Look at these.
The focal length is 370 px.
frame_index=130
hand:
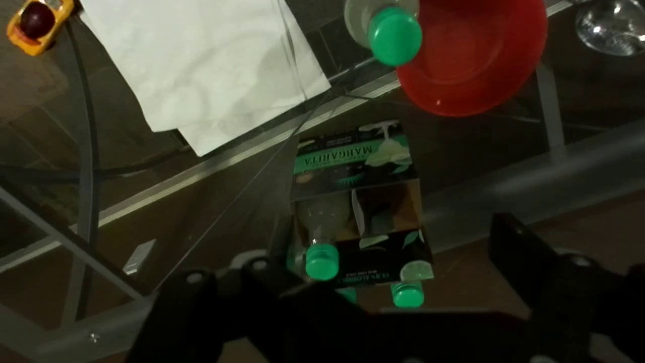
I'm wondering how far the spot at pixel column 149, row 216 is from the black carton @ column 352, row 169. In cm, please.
around 104.4 cm
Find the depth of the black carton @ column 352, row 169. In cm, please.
around 32.3 cm
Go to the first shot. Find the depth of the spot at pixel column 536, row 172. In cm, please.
around 43.2 cm
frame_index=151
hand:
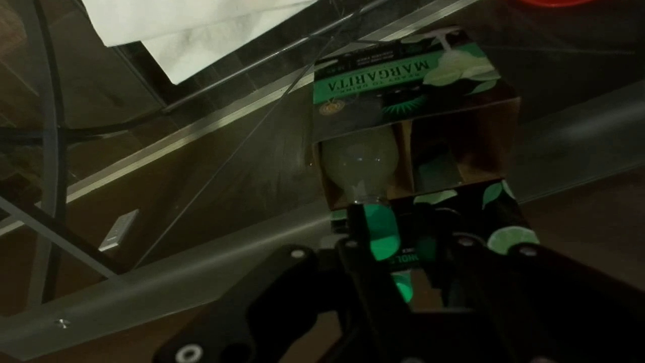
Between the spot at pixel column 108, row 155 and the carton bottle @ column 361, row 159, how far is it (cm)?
around 123.5 cm
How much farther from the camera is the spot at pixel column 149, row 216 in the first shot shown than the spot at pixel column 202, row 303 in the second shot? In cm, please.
67.3 cm
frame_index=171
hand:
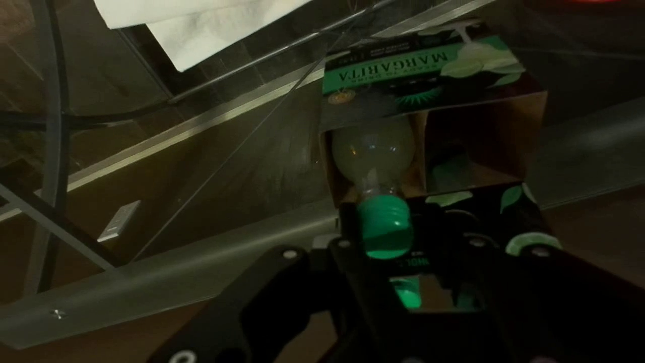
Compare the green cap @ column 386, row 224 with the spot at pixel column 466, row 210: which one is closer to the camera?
the green cap @ column 386, row 224
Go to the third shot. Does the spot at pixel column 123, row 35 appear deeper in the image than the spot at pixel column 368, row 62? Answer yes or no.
yes
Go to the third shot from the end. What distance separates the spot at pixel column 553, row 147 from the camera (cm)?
around 41.8 cm
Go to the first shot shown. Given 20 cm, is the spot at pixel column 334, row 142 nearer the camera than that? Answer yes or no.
no
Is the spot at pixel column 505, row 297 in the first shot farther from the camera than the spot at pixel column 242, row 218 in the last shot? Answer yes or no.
no
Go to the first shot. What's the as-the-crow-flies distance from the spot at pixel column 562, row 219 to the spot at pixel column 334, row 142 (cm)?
around 32.2 cm
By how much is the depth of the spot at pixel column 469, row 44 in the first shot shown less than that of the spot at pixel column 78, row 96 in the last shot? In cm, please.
74.2 cm
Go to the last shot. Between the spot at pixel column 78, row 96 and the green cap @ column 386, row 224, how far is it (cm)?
around 121.4 cm
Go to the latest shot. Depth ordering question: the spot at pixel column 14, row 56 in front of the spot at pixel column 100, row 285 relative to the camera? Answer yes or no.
no
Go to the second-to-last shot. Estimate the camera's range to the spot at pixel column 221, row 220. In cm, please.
around 66.4 cm
